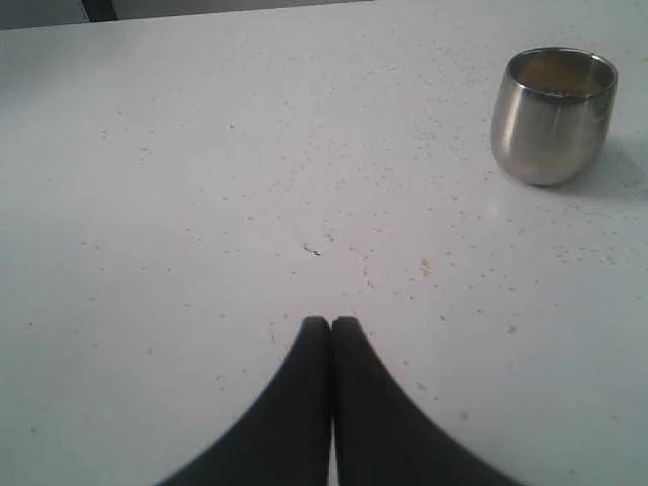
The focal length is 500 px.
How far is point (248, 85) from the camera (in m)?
0.512
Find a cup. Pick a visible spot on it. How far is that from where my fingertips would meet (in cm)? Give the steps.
Where the fingertips would meet: pixel (329, 353), depth: about 12.0 cm
Cup: pixel (552, 113), depth: about 31.0 cm
Forward = object depth - fingertip depth = 31.0 - 12.0 = 19.0 cm
Right of the fingertips: about 14.0 cm
Down from the fingertips: about -9.8 cm
Total distance = sqrt(forward^2 + right^2 + down^2) = sqrt(19.0^2 + 14.0^2 + (-9.8)^2) = 25.6 cm
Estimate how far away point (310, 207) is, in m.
0.363
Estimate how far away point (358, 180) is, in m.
0.381
